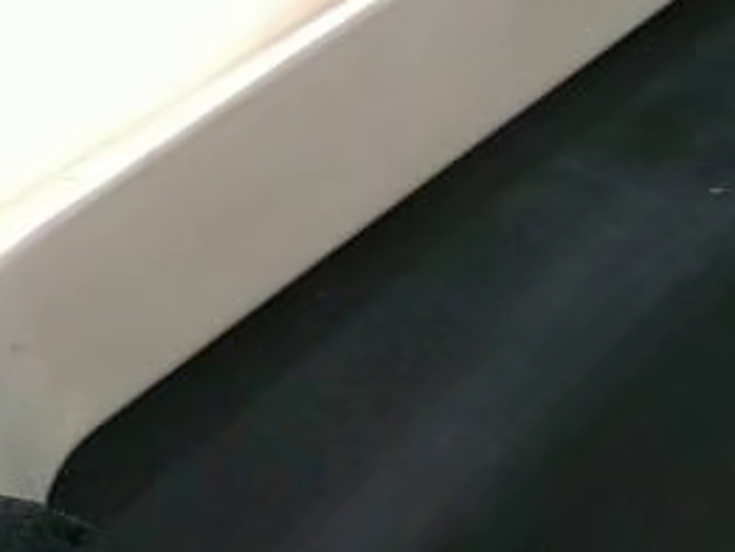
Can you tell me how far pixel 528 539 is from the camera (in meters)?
0.212

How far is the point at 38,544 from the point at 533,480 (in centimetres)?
13.4

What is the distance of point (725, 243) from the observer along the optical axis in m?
0.242

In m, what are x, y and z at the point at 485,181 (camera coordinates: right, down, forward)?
(0.025, -0.019, 0.253)

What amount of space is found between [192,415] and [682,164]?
11.9 centimetres

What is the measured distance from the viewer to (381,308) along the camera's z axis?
23.1 cm

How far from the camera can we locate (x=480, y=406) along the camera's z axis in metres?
0.215

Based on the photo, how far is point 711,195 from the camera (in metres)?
0.249

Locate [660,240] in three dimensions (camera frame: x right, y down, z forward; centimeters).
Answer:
(5.9, -0.7, 24.1)

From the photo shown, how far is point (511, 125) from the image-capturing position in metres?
0.266

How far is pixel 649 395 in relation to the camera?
228 mm

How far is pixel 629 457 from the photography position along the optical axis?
22.8 centimetres

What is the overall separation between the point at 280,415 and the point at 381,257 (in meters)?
0.044

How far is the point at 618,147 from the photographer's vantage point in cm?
25.9

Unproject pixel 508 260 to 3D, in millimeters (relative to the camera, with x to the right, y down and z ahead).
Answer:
(28, -2, 238)
